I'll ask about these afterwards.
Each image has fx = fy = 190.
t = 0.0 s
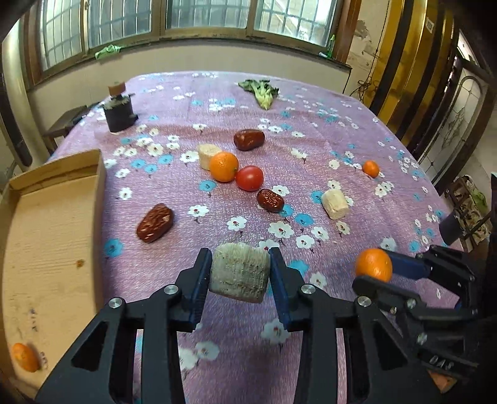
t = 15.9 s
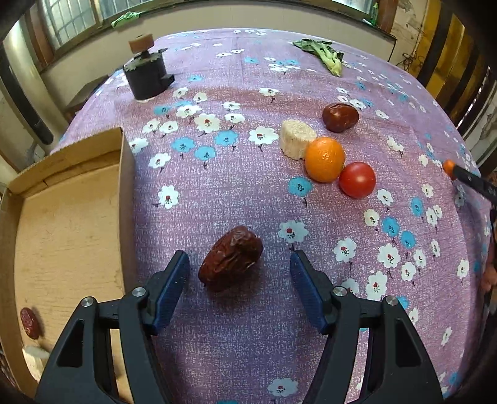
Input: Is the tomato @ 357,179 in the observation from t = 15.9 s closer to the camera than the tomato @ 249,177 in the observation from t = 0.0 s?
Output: yes
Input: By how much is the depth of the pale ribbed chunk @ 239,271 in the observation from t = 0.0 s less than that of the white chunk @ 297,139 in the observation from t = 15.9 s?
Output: 4.6 cm
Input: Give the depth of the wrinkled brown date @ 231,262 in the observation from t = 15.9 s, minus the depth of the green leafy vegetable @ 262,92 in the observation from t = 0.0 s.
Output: -29.7 cm
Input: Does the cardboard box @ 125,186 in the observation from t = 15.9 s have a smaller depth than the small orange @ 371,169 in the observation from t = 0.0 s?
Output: yes
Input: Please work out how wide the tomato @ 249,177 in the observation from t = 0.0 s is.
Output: ~3.4 cm
